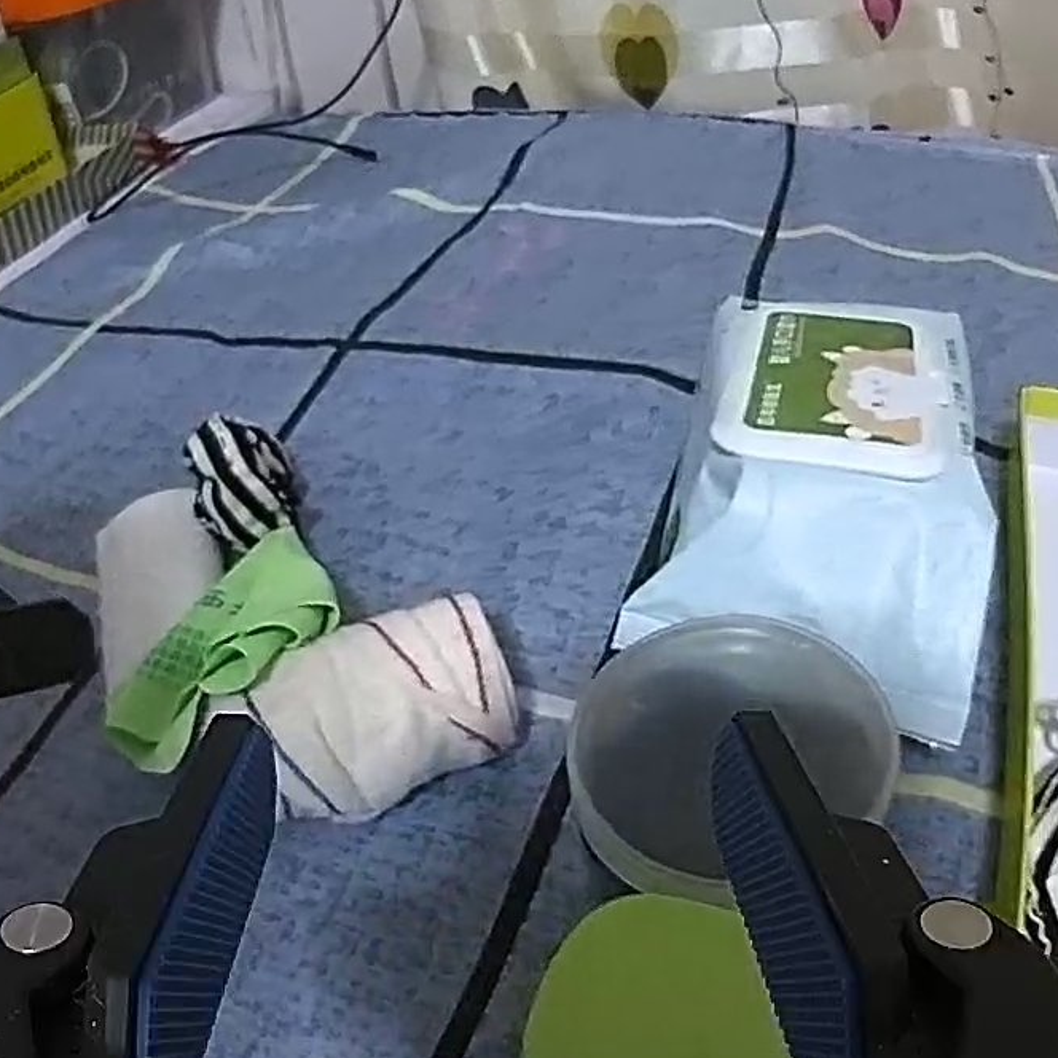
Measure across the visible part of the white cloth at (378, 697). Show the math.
Physical size ≈ 4.4 cm
Edges: (348, 625), (417, 786)
Size in the image = √((417 - 348)² + (786 - 625)²) = 175 px
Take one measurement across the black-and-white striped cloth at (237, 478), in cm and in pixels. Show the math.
Physical size ≈ 4.4 cm
Edges: (204, 421), (268, 531)
Size in the image = √((268 - 204)² + (531 - 421)²) = 127 px
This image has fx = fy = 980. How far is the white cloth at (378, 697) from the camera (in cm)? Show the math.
Depth = focal length · physical size / size in the image = 980 · 4.4 / 175 = 24.6 cm
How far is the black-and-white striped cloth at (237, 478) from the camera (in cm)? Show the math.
Depth = focal length · physical size / size in the image = 980 · 4.4 / 127 = 34.0 cm
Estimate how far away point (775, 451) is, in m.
0.239
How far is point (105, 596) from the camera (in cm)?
32.0
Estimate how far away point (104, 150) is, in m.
0.673
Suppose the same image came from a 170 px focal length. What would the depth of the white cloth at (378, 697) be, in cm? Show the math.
Depth = focal length · physical size / size in the image = 170 · 4.4 / 175 = 4.3 cm
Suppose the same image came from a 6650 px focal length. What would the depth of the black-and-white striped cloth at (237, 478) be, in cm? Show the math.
Depth = focal length · physical size / size in the image = 6650 · 4.4 / 127 = 230.4 cm
